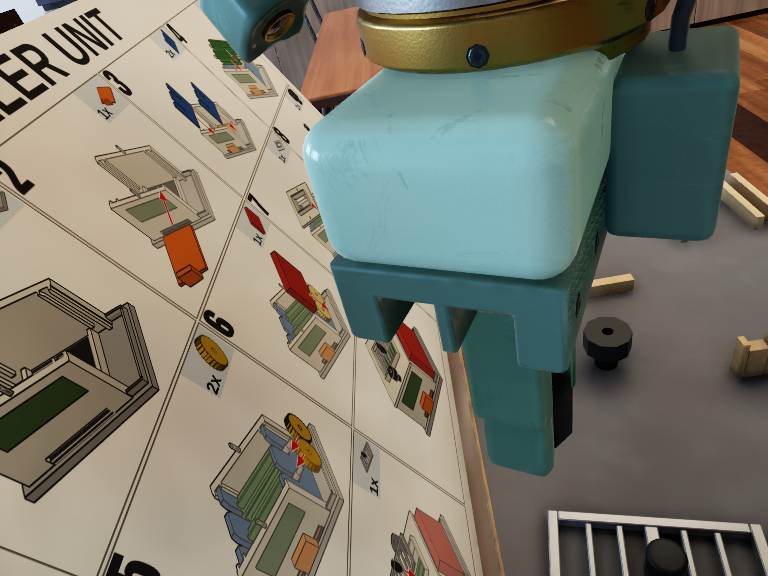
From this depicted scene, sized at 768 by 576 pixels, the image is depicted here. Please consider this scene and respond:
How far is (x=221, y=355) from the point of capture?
21.6 cm

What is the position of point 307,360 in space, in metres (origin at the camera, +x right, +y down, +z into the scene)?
(-0.036, 0.034, 0.259)

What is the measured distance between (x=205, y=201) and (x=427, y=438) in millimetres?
171

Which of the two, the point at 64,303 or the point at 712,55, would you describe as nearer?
the point at 712,55

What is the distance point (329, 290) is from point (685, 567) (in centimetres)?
20.9

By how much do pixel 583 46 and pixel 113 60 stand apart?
0.254 meters

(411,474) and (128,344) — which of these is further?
(411,474)

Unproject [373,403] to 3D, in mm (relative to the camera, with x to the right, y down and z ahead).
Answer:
(-5, 59, 283)

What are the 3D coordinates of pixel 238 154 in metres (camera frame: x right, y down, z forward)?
(-0.084, -0.077, 0.320)

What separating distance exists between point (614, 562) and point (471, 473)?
0.089 metres

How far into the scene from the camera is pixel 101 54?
268 mm

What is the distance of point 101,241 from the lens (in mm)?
200

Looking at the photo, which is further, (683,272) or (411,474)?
(683,272)

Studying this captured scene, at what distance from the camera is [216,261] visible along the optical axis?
247mm

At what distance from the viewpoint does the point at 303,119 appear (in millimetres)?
439

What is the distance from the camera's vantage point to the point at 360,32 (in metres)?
0.117

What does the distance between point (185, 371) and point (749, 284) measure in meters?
0.374

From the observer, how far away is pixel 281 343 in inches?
9.86

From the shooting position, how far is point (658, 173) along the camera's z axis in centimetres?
11.1

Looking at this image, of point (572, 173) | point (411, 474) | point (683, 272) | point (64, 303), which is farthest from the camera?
point (683, 272)

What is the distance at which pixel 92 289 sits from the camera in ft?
0.608

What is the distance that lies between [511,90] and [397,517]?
8.10 inches

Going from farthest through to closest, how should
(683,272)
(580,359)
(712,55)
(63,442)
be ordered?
(683,272) > (580,359) > (63,442) > (712,55)
